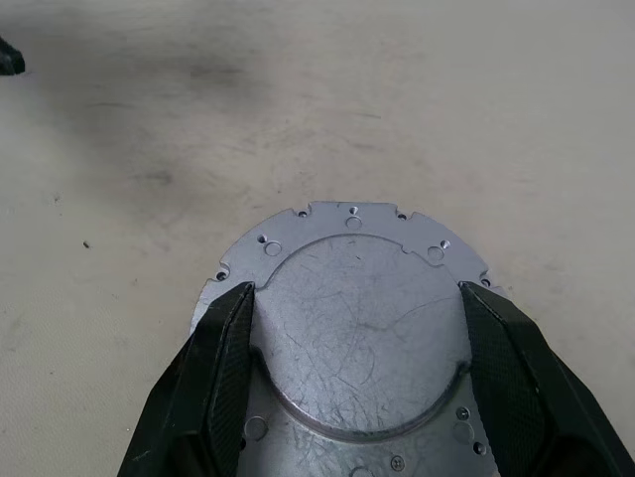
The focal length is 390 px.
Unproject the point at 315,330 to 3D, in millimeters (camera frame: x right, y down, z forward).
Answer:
(1, 23, 97)

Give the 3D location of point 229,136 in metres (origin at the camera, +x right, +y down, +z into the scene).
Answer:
(-0.039, -0.047, 0.182)

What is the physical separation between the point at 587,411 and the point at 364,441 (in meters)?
0.042

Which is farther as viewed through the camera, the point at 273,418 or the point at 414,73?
the point at 414,73

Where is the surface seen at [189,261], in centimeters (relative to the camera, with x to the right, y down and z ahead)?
(-4.6, 0.9, 14.5)

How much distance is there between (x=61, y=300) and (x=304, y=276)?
0.089 m

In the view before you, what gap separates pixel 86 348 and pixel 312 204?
0.085 meters

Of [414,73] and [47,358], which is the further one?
[414,73]

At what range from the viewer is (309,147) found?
180 mm

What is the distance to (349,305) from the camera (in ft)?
0.330

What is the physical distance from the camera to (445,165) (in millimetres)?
175

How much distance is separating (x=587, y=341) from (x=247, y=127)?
6.29 inches

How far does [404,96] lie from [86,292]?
6.62 inches

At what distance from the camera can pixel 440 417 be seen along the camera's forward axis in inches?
3.43

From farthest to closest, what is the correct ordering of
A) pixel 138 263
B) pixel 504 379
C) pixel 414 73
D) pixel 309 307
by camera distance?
pixel 414 73
pixel 138 263
pixel 309 307
pixel 504 379

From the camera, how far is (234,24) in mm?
228

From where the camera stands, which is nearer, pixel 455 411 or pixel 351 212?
pixel 455 411

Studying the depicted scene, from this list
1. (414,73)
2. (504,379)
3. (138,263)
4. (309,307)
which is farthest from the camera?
(414,73)

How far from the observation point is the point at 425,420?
0.086 m

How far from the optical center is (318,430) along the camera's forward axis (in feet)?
0.279

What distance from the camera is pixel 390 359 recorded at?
0.093m

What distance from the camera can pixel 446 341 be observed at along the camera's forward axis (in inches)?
3.77
